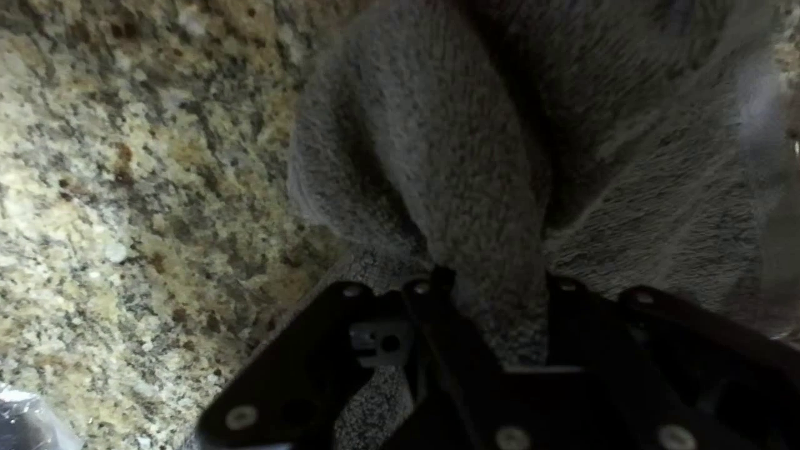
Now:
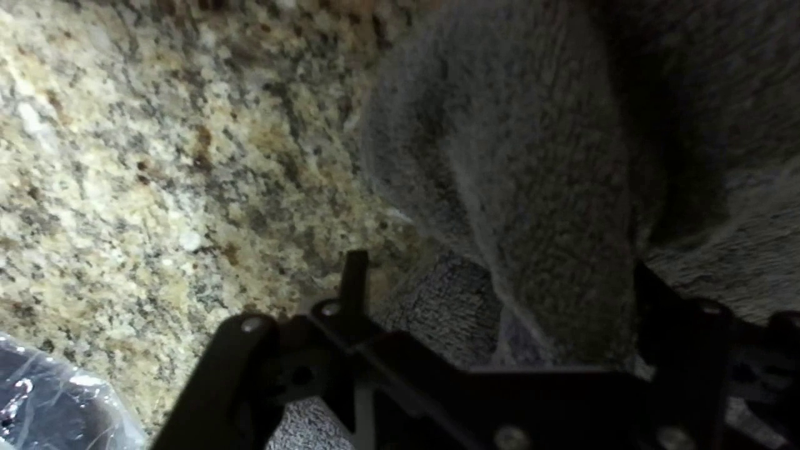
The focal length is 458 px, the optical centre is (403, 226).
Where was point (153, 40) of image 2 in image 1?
[69, 65]
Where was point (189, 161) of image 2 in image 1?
[110, 177]
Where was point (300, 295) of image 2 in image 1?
[227, 298]
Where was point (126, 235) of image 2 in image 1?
[51, 251]
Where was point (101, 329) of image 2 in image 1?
[29, 345]
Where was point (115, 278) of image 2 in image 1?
[42, 294]
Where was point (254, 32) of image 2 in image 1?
[167, 57]
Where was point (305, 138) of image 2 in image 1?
[222, 151]
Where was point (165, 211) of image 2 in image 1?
[89, 225]
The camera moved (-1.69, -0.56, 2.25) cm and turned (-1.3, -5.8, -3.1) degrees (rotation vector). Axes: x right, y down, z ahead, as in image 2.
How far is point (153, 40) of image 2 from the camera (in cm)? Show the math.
Match in image 1: (69, 65)
Lens distortion: small
Without the rotation = (69, 65) rotated by (1.3, 5.8, 3.1) degrees = (142, 48)
Disparity in x = 142 - 153 = -11 px
Pixels from centre = 142 - 403 = -261 px
Depth = (focal length · move right - pixels from centre · move ahead) / disparity = (458 · (-1.69) - (-261) · 2.25) / (-11) = (-774.02 - (-587.25)) / (-11) = -186.77 / (-11) = 17.0 cm
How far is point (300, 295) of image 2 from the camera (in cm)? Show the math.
Match in image 1: (227, 298)
Lens distortion: small
Without the rotation = (227, 298) rotated by (1.3, 5.8, 3.1) degrees = (276, 277)
Disparity in x = 276 - 300 = -24 px
Pixels from centre = 276 - 403 = -127 px
Depth = (focal length · move right - pixels from centre · move ahead) / disparity = (458 · (-1.69) - (-127) · 2.25) / (-24) = (-774.02 - (-285.75)) / (-24) = -488.27 / (-24) = 20.3 cm
